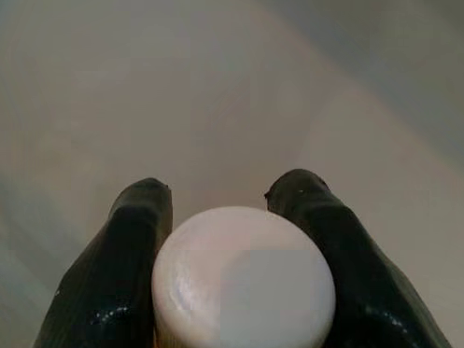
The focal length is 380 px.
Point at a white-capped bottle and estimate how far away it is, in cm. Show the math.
Position in the image: (243, 293)
Endpoints: (153, 302), (334, 302)
Span in the image = 334 - 153 = 181 px
Real span ≈ 2.9 cm
Distance from the camera = focal length * real span / span in the image = 380 * 2.9 / 181 = 6.1 cm
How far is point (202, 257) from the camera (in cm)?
6.2
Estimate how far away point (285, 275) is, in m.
0.061
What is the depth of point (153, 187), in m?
0.090
